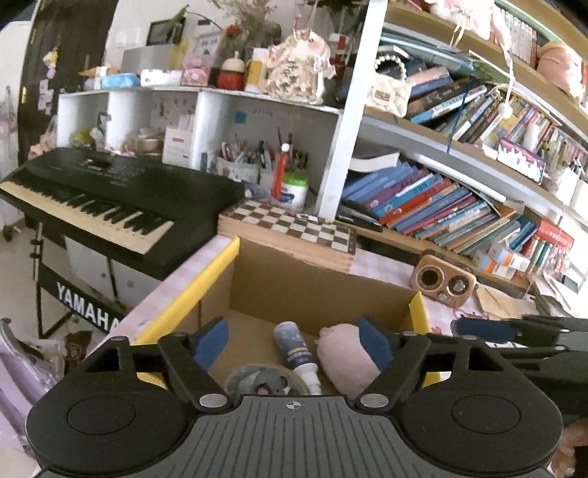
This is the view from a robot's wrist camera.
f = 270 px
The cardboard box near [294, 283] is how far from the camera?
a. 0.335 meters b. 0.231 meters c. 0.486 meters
a. 0.335 meters
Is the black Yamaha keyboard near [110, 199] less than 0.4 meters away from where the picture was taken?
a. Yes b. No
b. No
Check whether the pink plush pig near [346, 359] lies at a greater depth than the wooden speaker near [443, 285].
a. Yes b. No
b. No
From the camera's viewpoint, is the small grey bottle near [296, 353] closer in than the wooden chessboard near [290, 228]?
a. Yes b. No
a. Yes
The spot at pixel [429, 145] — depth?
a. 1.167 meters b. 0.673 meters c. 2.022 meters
b. 0.673 meters
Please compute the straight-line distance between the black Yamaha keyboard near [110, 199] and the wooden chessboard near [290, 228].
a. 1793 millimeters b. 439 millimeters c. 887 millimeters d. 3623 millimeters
b. 439 millimeters
